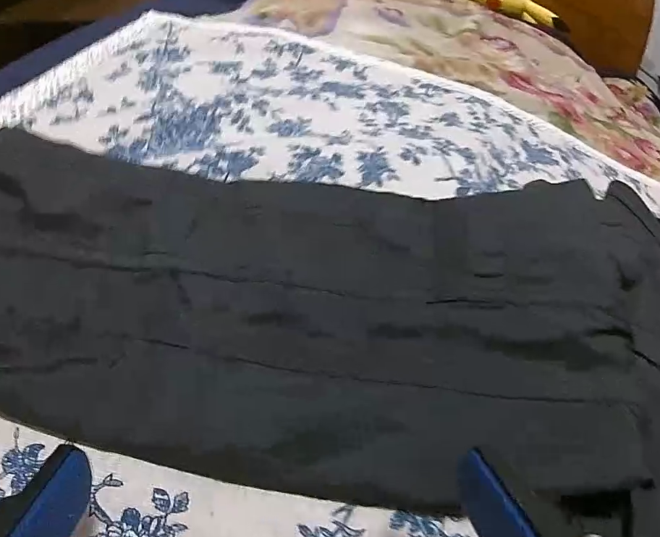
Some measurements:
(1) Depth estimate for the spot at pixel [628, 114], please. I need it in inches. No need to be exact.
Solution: 38
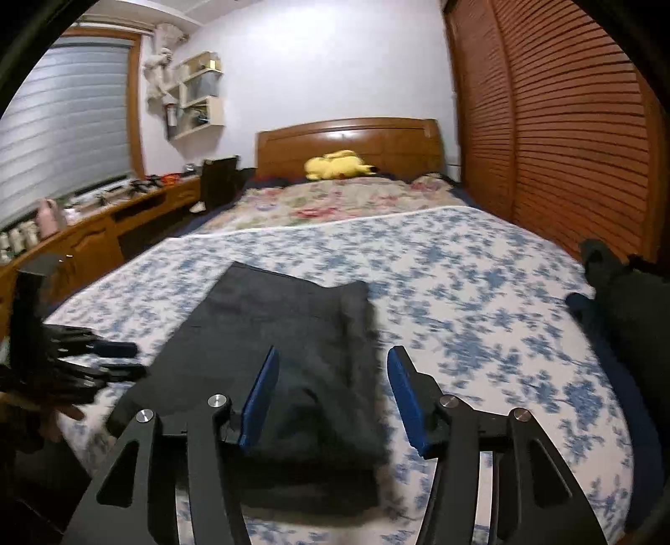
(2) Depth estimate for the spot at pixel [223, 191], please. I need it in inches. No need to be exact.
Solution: 59
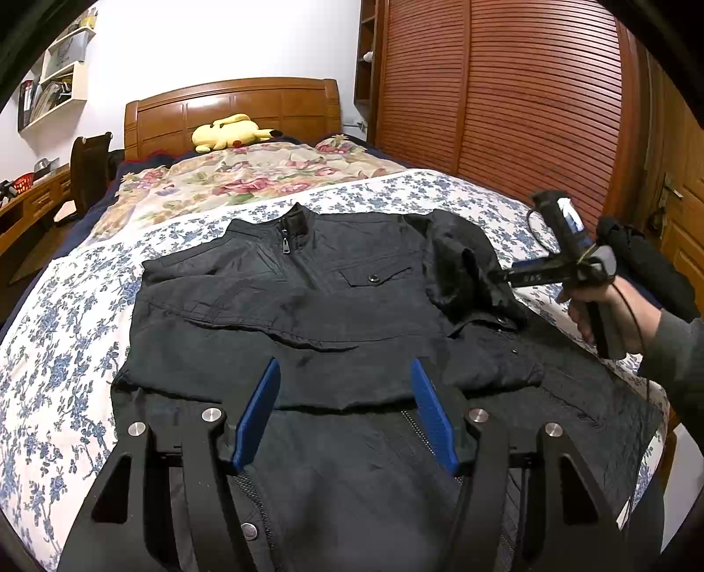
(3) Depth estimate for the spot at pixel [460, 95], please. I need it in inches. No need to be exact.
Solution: 32
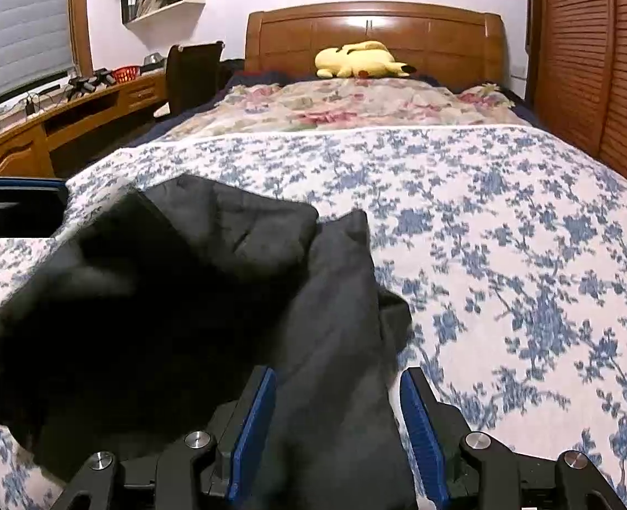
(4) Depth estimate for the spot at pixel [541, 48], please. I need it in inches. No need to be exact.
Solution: 41
